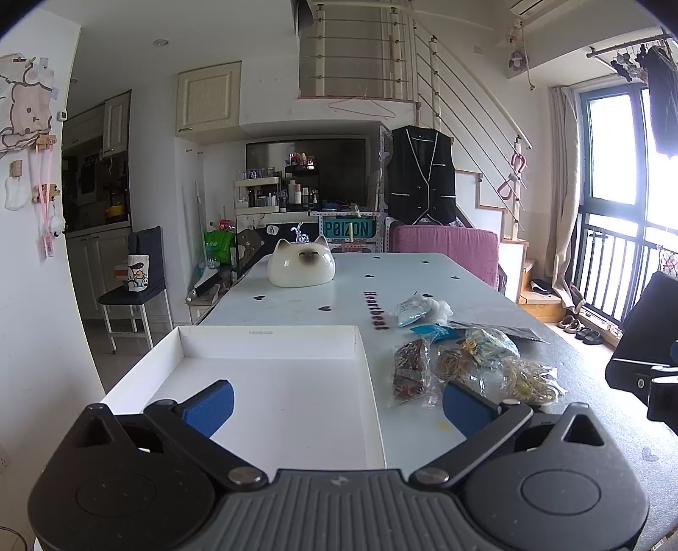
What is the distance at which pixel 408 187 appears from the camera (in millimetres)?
1893

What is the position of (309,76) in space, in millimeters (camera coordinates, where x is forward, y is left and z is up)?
(1683, 186, 1531)

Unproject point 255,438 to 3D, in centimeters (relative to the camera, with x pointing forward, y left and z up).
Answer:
(28.7, 8.1, -12.8)

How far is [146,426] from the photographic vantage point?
75 mm

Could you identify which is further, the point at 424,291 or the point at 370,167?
the point at 370,167

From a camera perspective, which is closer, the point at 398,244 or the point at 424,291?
the point at 424,291

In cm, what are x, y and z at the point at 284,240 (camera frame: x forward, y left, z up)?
(77.4, 13.4, 16.8)

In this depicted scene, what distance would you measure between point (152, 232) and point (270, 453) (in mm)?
2038

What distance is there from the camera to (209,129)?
1.743 metres

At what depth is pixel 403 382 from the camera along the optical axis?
1.221 ft

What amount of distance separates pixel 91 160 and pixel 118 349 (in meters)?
1.922

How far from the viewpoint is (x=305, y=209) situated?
6.792 feet

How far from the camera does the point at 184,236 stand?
2.083m

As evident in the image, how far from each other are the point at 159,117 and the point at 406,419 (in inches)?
94.78

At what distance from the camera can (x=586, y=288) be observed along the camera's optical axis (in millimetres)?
2231

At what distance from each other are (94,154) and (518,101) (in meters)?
3.999

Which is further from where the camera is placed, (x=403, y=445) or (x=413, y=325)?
(x=413, y=325)

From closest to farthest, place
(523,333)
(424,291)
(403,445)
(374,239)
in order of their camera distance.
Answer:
1. (403,445)
2. (523,333)
3. (424,291)
4. (374,239)

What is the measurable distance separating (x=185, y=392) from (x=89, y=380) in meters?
1.252

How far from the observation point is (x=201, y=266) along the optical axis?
2.298 metres

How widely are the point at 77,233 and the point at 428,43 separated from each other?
308.5 centimetres

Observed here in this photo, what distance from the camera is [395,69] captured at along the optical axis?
5.420 feet

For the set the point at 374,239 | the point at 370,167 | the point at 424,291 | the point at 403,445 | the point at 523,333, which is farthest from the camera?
the point at 370,167
